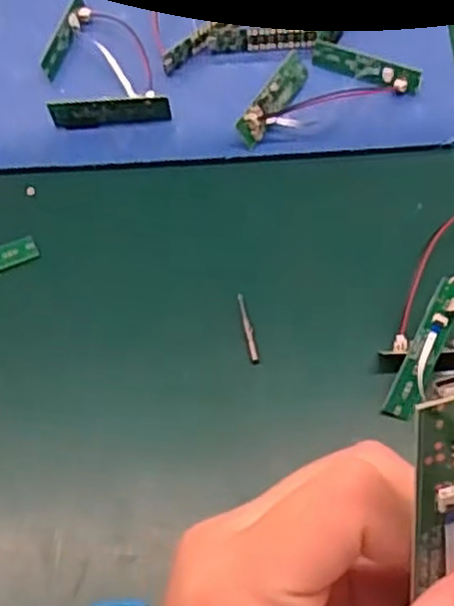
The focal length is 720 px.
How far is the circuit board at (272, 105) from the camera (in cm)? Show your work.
Edges: (303, 61), (243, 141)
Physical size: about 7.1 cm
Size in pixels = sqrt((303 - 243)^2 + (141 - 61)^2) = 100 px
Depth = focal length * physical size / size in pixels = 720 * 7.1 / 100 = 51.1 cm
